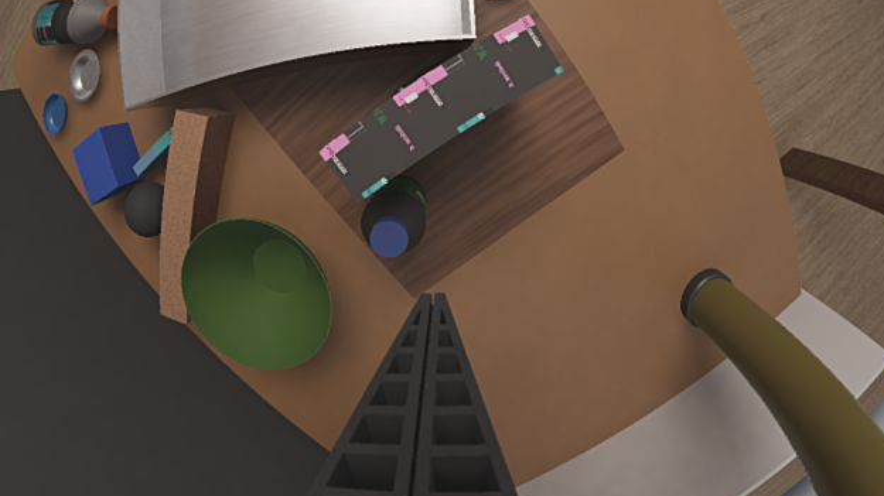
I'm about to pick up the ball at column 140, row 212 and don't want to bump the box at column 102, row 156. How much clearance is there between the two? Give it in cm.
approximately 1.1 centimetres
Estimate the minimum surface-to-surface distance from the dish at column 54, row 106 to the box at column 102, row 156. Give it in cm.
approximately 8.2 centimetres
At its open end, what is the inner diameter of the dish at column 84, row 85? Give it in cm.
approximately 6.3 centimetres
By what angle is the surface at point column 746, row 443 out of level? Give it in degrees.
approximately 90°
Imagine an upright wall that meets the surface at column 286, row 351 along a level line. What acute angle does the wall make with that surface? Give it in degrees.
approximately 25°
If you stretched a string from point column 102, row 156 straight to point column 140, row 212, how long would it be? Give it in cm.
approximately 9.2 centimetres
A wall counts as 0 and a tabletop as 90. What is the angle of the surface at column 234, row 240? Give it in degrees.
approximately 33°
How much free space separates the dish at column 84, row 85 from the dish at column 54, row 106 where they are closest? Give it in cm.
approximately 2.1 centimetres
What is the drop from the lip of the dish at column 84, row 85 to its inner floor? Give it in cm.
approximately 1.3 centimetres
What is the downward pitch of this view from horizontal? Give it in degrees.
approximately 70°
